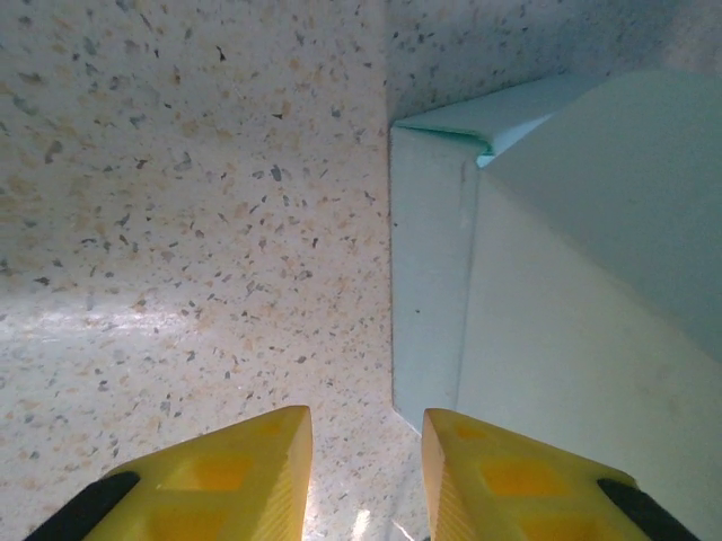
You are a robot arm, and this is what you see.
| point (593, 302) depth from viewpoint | 10.4 cm |
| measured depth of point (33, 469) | 11.4 cm |
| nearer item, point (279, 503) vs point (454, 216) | point (279, 503) |
